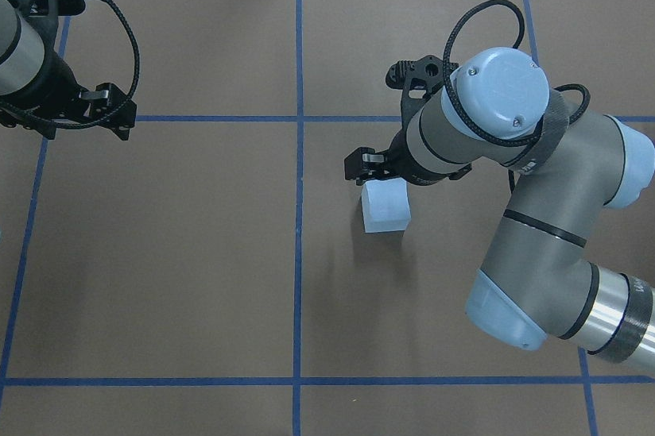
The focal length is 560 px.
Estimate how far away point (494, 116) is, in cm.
44.4
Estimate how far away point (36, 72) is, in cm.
49.6
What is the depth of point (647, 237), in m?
0.830
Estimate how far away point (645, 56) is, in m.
0.945
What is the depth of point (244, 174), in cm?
86.4
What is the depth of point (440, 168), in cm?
57.1
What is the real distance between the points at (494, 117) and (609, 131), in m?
0.117
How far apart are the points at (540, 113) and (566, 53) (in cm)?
58.0
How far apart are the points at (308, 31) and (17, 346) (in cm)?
66.1
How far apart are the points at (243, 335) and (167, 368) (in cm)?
11.1
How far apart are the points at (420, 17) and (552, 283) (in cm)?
62.2
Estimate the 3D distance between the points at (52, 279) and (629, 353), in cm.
72.3
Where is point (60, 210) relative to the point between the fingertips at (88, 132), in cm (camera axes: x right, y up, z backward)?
-10.7, -10.3, -16.2
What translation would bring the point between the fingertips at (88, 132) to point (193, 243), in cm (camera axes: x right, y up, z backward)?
9.5, -15.0, -14.9
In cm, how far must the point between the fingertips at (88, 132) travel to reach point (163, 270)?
23.8
